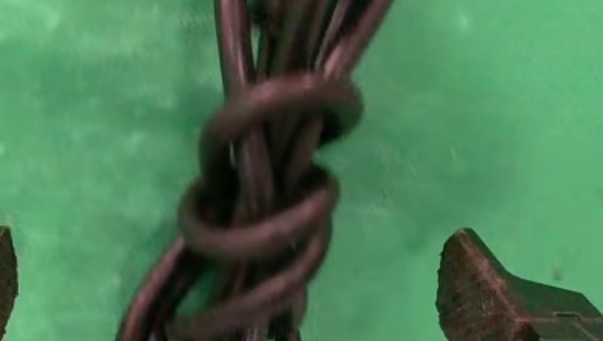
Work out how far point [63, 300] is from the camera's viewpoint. 170 mm
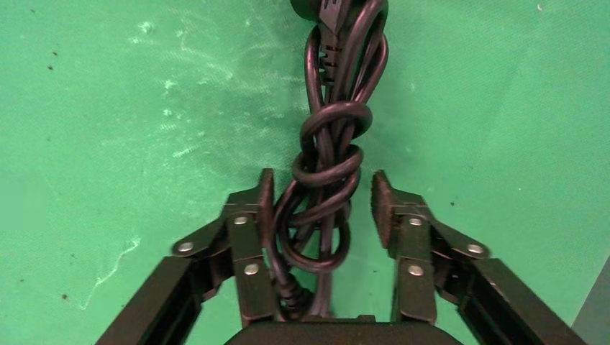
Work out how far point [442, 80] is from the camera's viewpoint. 173 mm
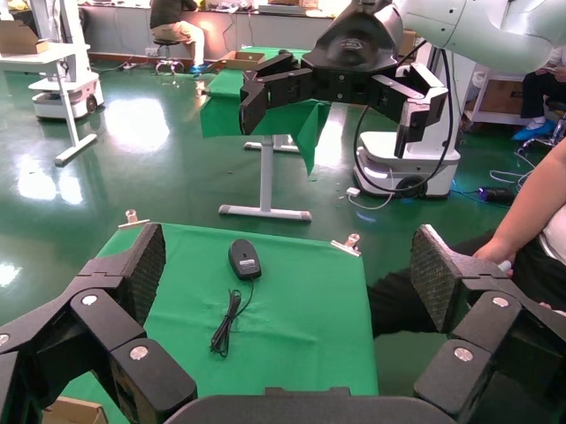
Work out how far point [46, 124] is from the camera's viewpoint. 3013 mm
